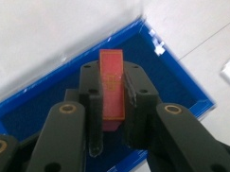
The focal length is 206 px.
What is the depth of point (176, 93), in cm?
14.2
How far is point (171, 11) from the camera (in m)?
0.177
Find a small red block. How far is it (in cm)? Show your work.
Position in the image: (111, 89)
Edges: (110, 49), (112, 129)
Size in pixels = √((112 − 110)² + (129 − 49)²) = 80 px
Physical size ≈ 4.3 cm
Depth = focal length × physical size / size in pixels = 206 × 4.3 / 80 = 11.1 cm
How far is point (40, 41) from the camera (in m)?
0.164
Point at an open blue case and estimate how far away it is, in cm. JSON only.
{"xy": [178, 86], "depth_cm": 14.3}
